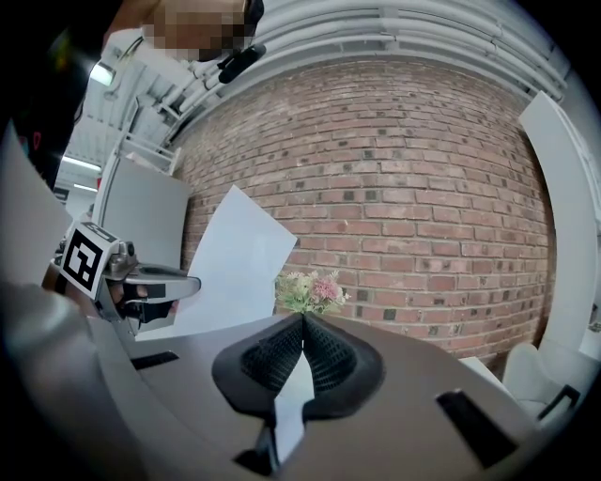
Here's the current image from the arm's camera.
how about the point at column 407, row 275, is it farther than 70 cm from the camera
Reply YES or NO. NO
